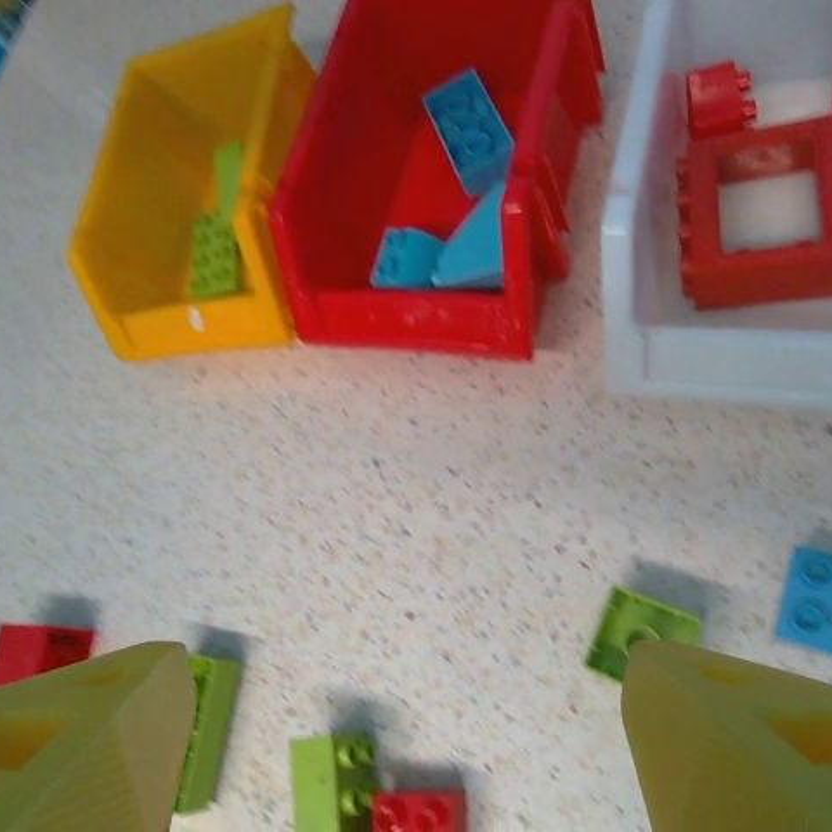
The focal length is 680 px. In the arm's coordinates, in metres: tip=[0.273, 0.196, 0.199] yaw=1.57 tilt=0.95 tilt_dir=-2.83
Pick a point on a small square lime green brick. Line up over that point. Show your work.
Small square lime green brick: pixel (633, 616)
Spot straight below the gripper: (609, 705)
Gap right in the picture ≈ 0.015 m
Gap up in the picture ≈ 0.029 m
Picture right, in the arm's axes = (cos(yaw), sin(yaw)) = (cos(1.57), sin(1.57)) = (0.001, 1.000)
Picture up, in the arm's axes = (-sin(yaw), cos(yaw)) = (-1.000, 0.001)
Move = gap right · picture right + gap up · picture up = 0.015 · (0.001, 1.000) + 0.029 · (-1.000, 0.001) = (-0.029, 0.015) m
New position = tip + move = (0.273, 0.196) + (-0.029, 0.015) = (0.244, 0.211) m
Length of the move = √((-0.029)² + 0.015²) = 0.033 m
Lined up already (within 0.02 m)? 0.033 ≥ 0.02, so no
